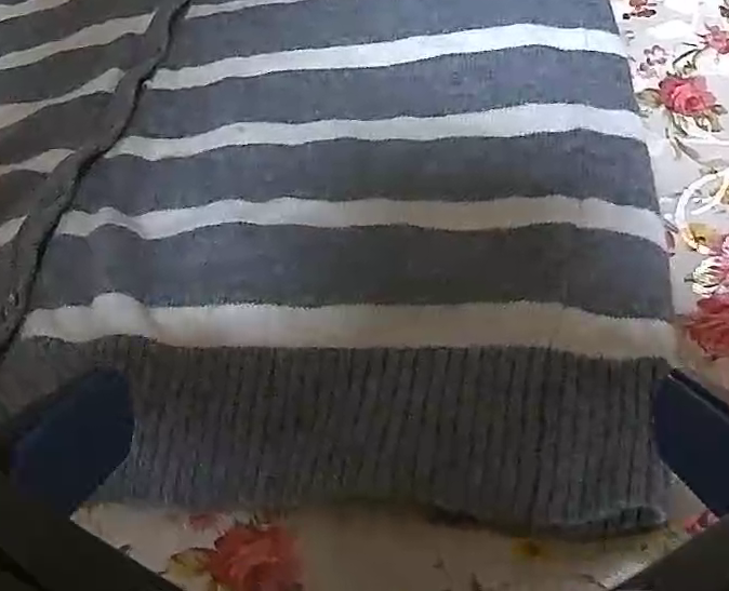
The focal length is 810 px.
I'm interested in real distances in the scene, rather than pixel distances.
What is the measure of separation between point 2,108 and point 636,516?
275mm

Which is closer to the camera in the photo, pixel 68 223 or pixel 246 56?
pixel 68 223

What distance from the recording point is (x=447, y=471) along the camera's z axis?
0.178m

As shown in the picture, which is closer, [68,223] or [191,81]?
[68,223]

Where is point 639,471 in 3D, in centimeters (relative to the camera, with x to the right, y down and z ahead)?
(6.0, 4.0, 16.8)

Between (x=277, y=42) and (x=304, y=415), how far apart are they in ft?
0.497

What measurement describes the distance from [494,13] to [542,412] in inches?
6.06

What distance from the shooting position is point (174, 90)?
11.09 inches

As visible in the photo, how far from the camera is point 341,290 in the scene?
0.691 ft

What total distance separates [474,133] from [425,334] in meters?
0.076

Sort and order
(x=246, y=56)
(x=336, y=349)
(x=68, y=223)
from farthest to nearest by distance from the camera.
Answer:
(x=246, y=56) → (x=68, y=223) → (x=336, y=349)

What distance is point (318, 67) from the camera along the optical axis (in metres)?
0.272

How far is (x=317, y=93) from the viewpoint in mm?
265

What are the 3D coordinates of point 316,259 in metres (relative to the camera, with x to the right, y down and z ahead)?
(-0.013, -0.010, 0.218)

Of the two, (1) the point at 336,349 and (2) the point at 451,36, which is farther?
(2) the point at 451,36

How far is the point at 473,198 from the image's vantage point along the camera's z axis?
225 mm

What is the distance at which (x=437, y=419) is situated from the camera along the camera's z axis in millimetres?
186

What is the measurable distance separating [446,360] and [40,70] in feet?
0.727

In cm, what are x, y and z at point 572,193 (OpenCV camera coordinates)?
(5.8, -2.8, 22.0)

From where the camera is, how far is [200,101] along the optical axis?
10.83 inches

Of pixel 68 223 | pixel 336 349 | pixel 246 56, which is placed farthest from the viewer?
pixel 246 56

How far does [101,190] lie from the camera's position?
0.252 meters

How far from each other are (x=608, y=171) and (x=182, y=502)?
0.485 feet
